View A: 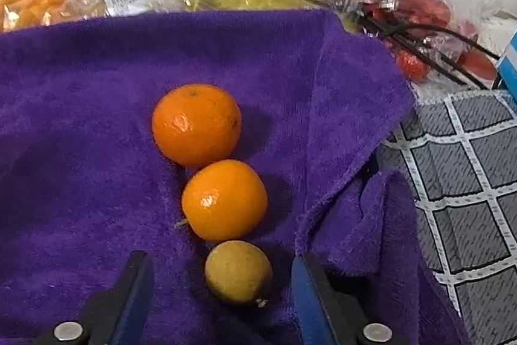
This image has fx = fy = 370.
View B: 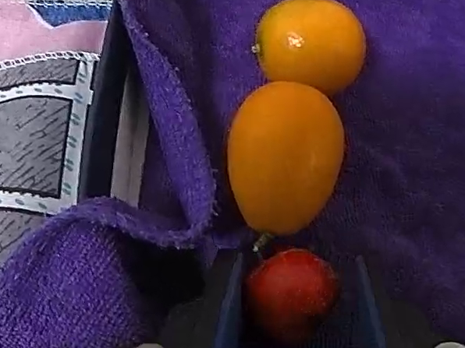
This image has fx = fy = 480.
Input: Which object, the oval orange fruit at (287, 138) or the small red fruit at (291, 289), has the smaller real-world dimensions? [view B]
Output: small red fruit
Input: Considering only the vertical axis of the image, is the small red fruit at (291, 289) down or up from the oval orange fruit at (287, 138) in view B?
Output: down
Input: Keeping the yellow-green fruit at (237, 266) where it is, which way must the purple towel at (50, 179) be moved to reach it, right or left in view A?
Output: right
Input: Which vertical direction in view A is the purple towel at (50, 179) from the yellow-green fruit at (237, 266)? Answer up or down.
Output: up
